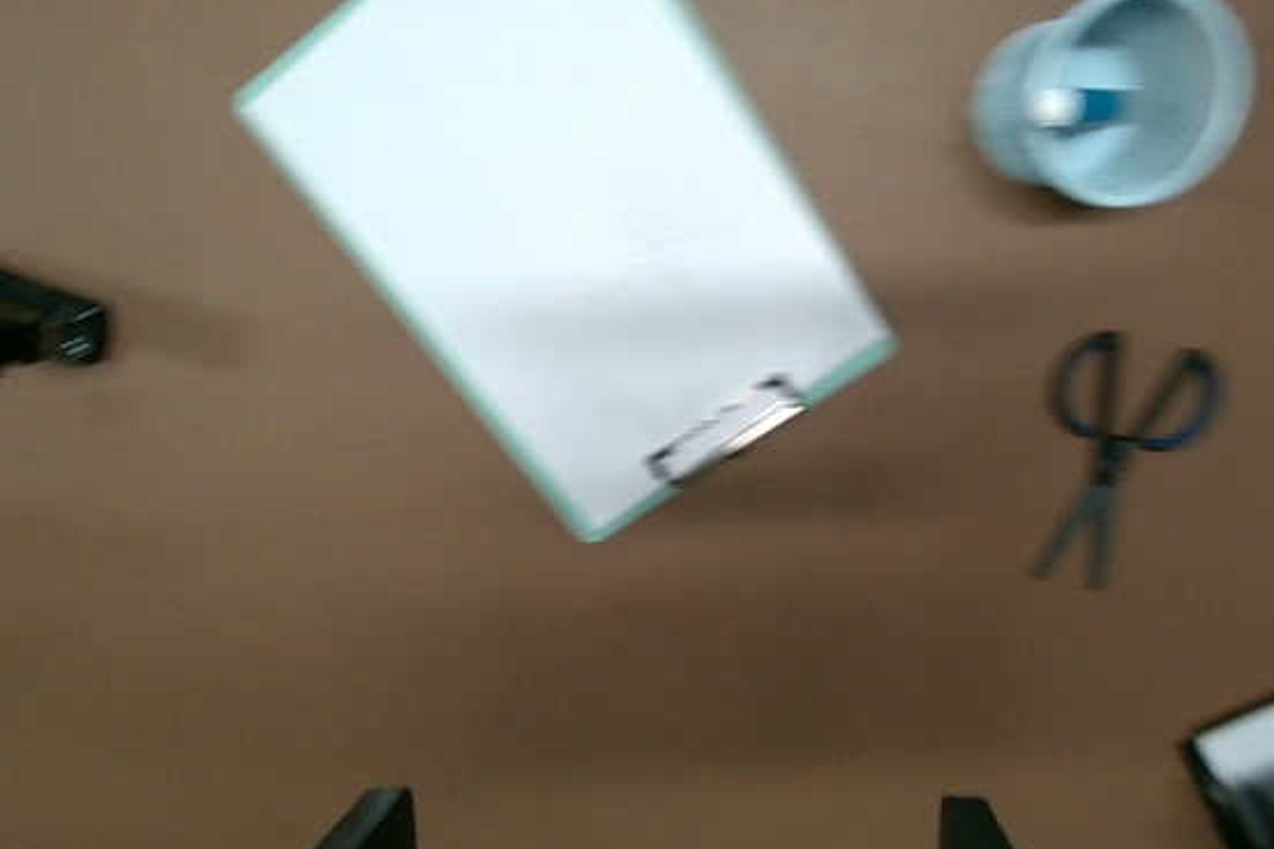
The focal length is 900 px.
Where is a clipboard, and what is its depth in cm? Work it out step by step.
Location: (520, 132)
Edge pixels: (418, 337), (735, 83)
Span in the image = √((735 - 418)² + (337 - 83)²) = 406 px
True span ≈ 22.5 cm
Distance = focal length · true span / span in the image = 900 · 22.5 / 406 = 49.9 cm
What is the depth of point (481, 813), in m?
0.627
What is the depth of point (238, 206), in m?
0.486
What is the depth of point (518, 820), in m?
0.629
